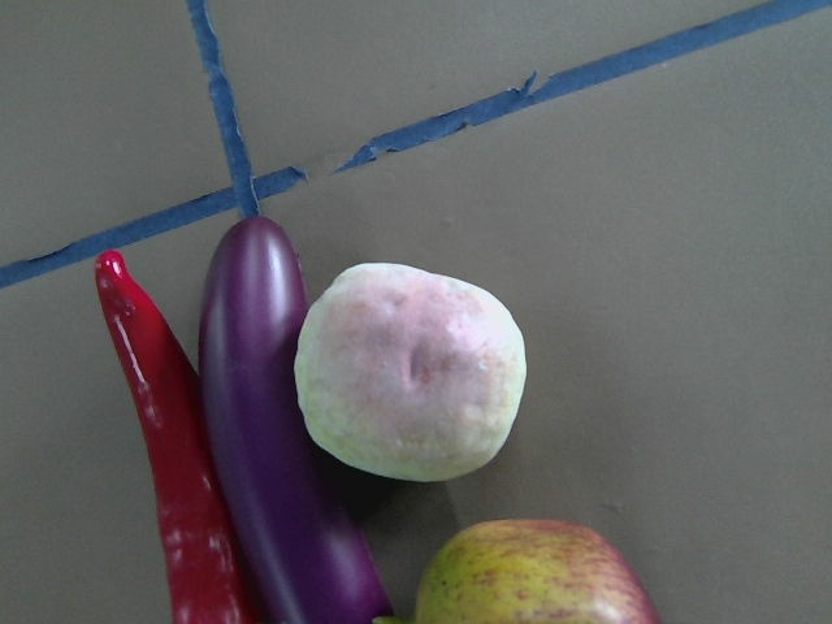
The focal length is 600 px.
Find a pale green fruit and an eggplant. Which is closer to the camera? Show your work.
Pale green fruit: pixel (410, 371), depth ≈ 18.1 cm
Eggplant: pixel (265, 429), depth ≈ 21.3 cm
Depths: 18.1 < 21.3
Closer: pale green fruit
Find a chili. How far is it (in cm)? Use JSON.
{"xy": [169, 442], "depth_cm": 23.1}
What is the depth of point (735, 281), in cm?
23.1
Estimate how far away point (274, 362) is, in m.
0.217
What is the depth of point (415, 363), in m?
0.181
